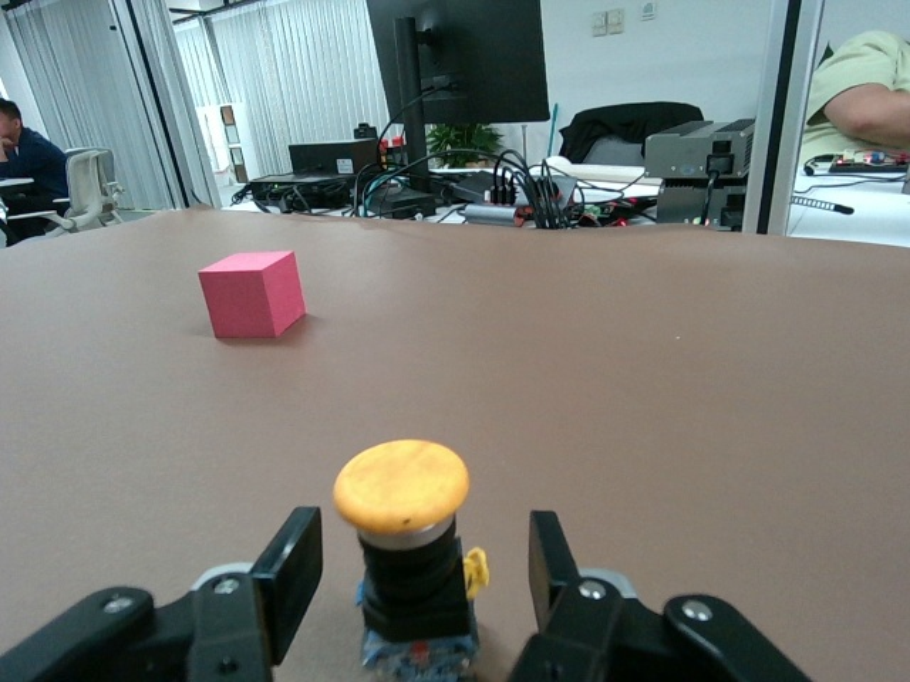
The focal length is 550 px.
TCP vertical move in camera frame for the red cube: up
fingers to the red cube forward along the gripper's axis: 290 mm
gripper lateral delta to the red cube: left: 159 mm
